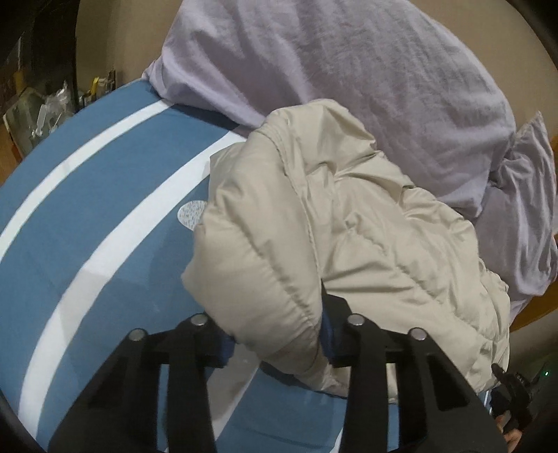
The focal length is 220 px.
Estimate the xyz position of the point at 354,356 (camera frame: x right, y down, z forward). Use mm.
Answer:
(28, 47, 64)

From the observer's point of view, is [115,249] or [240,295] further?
[115,249]

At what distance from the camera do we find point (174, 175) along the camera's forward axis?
0.643 ft

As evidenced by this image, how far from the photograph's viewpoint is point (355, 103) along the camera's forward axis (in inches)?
8.35

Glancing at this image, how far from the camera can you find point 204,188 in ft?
0.66

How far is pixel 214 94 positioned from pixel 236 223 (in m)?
0.24

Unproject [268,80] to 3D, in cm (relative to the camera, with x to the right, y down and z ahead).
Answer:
(-1.2, -17.7, 21.4)

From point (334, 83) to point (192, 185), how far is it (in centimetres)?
19.7

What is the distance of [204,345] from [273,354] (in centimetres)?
3.6

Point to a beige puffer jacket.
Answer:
(348,223)

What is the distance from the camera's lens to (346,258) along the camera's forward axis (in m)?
0.15

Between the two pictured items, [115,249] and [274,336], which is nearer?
[274,336]

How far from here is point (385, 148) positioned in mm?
239

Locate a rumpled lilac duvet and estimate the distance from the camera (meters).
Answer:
[366, 70], 0.182 meters

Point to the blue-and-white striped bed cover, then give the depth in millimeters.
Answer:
(104,208), 149 millimeters

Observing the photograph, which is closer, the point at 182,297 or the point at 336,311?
the point at 336,311

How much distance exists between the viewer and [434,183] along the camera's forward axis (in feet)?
0.83

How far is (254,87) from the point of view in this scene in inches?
8.88

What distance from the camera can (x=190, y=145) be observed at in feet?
0.73

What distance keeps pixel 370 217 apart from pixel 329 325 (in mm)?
121
